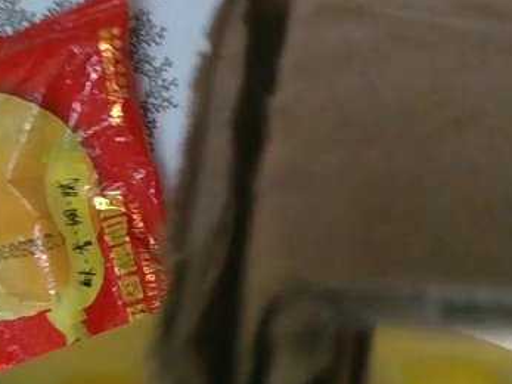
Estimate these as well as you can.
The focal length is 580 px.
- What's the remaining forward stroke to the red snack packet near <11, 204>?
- I'd say 0.056 m.
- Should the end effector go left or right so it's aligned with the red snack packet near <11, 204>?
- Confirmed: left.
